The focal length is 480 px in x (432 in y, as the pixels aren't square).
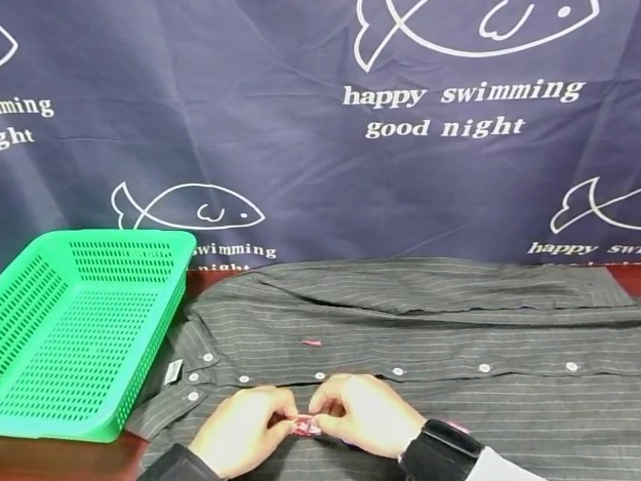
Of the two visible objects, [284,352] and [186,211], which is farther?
[186,211]

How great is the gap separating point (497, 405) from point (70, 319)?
1.984ft

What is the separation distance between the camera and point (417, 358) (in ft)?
2.055

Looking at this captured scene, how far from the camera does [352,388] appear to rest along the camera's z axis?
47.5 cm

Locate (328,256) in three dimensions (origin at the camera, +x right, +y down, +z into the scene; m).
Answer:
(0.012, 0.028, 0.772)

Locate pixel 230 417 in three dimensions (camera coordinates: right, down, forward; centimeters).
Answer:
(-8.7, 18.9, 46.5)

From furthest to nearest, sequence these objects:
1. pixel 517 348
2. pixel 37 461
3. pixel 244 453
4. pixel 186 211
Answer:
pixel 186 211
pixel 517 348
pixel 37 461
pixel 244 453

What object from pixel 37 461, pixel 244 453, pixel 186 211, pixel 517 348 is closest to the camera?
pixel 244 453

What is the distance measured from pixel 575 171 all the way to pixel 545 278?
0.170m

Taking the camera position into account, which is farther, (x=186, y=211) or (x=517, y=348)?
(x=186, y=211)

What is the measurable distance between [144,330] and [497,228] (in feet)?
1.617

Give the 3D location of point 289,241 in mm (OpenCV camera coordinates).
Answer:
(-48, 2, 744)

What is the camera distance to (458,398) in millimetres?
571

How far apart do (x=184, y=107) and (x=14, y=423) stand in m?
0.423

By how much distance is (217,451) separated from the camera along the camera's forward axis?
437 millimetres

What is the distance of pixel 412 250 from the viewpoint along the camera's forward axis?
0.736 metres

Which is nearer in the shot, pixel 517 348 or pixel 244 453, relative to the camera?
pixel 244 453

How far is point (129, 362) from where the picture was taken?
20.73 inches

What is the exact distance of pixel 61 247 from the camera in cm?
74.3

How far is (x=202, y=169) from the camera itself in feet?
2.120

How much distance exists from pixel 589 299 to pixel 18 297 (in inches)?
31.01

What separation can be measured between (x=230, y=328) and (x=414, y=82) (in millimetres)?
427

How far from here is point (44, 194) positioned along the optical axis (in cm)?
69.9
